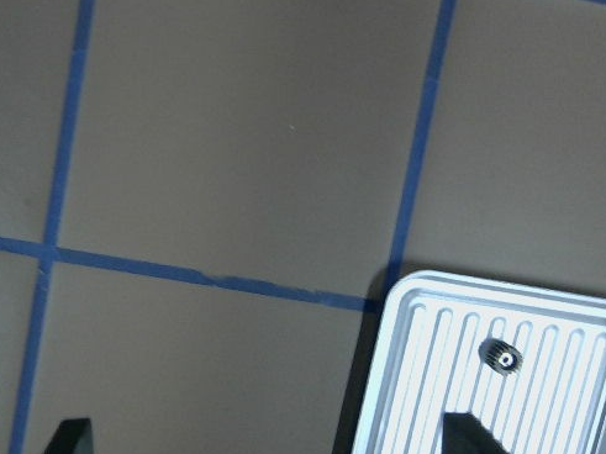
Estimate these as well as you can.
Checking alignment with the gear at (501, 354): does the arm go left or right?
Right!
The tray at (428, 396) within 55 centimetres of the fingers' ends? (yes/no)
yes
Along the approach axis, how far is the gear at (501, 354) ahead of the jaws? In cm, please.
24.5 centimetres or so.
